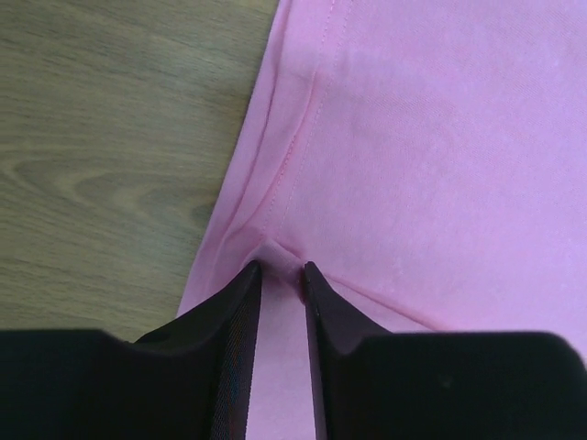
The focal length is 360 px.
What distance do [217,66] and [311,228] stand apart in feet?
0.239

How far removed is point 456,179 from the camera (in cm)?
15.3

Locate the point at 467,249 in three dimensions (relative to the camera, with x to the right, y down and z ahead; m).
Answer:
(0.078, 0.012, 0.163)

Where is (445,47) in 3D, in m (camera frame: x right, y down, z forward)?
(0.058, -0.069, 0.139)

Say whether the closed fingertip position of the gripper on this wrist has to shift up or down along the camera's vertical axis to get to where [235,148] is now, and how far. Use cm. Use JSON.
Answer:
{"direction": "up", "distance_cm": 4.9}

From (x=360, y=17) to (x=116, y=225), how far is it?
0.407ft

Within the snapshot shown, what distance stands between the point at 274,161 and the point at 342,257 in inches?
2.00

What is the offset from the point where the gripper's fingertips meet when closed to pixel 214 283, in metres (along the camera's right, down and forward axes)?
(-0.029, 0.007, 0.005)

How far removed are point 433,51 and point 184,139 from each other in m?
0.102

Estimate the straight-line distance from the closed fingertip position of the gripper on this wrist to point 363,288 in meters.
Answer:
0.041

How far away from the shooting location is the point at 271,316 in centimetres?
16.2

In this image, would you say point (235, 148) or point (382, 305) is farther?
point (382, 305)

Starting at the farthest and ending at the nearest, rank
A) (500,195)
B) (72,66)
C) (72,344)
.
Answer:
(500,195), (72,66), (72,344)

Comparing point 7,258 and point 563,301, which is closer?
point 7,258

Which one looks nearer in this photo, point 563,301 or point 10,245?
point 10,245

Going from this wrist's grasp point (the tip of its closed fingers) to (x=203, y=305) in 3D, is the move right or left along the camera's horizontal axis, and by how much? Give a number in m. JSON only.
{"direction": "left", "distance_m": 0.019}

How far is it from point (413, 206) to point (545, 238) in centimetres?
6.9

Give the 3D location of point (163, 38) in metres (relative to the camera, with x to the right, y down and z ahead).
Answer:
(-0.047, -0.067, 0.128)

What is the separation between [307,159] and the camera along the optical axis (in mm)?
144

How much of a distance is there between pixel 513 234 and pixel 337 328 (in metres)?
0.125

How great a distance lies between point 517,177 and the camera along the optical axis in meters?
0.156

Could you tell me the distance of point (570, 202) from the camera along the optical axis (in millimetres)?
162

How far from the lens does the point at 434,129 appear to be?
0.481 ft

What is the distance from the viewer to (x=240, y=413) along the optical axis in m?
0.102

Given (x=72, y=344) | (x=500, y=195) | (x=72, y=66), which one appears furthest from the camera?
(x=500, y=195)

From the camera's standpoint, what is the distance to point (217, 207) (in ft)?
0.479

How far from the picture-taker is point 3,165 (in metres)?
0.134
